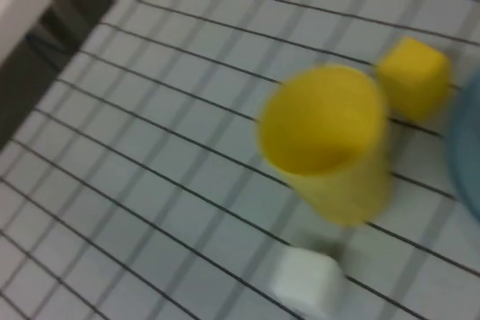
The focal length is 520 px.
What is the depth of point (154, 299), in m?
0.381
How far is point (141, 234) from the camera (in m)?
0.410
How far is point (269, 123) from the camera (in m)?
0.327
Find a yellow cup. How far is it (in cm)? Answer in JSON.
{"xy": [322, 125], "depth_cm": 35.7}
